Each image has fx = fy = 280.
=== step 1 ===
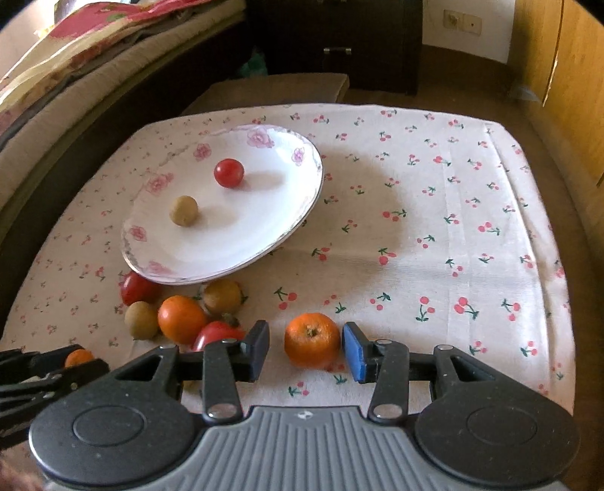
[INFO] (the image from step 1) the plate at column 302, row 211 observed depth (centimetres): 18.9
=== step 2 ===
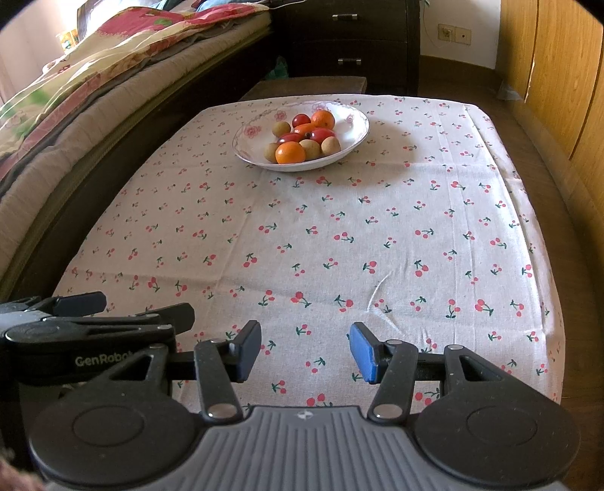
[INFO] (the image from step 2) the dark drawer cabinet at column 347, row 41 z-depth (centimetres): 82.4
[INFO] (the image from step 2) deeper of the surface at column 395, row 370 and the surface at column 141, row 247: surface at column 141, row 247
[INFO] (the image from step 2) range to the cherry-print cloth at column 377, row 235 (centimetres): 26.8
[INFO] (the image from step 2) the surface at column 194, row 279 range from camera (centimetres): 26.8
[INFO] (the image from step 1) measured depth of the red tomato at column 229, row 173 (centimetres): 23.9
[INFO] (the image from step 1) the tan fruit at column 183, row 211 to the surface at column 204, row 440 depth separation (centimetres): 17.7
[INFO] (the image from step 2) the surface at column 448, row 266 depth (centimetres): 23.4
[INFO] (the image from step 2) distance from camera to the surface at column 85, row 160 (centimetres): 33.8
